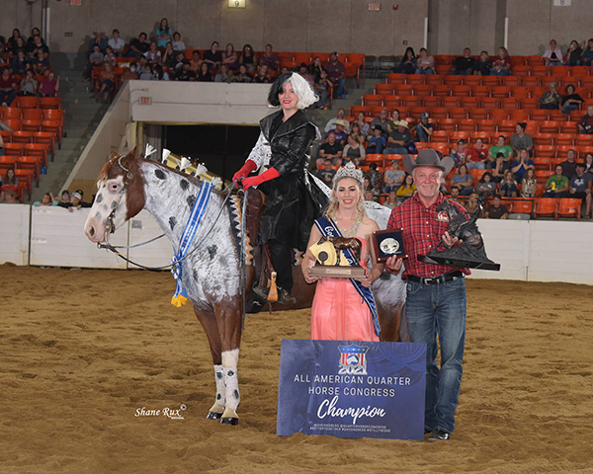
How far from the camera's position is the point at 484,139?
1852cm

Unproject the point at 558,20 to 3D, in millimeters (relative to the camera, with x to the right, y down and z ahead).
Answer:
(8193, -6774, 23766)

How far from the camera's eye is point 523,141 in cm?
1750

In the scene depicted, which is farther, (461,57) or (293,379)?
(461,57)

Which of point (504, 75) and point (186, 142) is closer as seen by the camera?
point (504, 75)

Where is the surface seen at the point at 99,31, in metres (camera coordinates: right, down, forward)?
(-6.42, -6.71, 24.78)

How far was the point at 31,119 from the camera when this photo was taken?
20.4 metres

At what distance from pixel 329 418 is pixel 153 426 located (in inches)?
50.7

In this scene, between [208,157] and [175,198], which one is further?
[208,157]

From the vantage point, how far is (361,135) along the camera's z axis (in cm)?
1811

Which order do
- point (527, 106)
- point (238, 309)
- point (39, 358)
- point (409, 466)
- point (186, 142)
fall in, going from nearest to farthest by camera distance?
point (409, 466) < point (238, 309) < point (39, 358) < point (527, 106) < point (186, 142)

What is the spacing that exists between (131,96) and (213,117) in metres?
2.42

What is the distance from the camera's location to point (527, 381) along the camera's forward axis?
7035mm

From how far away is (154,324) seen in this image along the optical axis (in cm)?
988

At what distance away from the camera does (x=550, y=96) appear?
19547mm

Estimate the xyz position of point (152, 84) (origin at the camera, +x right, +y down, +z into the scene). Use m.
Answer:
(-4.01, -4.26, 21.22)

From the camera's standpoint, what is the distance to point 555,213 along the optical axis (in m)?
15.6

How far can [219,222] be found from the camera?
570cm

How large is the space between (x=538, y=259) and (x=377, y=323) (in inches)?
410

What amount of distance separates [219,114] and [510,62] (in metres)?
8.60

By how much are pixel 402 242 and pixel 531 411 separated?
2.15 meters

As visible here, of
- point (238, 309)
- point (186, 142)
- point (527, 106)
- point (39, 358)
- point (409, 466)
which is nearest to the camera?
point (409, 466)

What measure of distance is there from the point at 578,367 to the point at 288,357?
387 centimetres
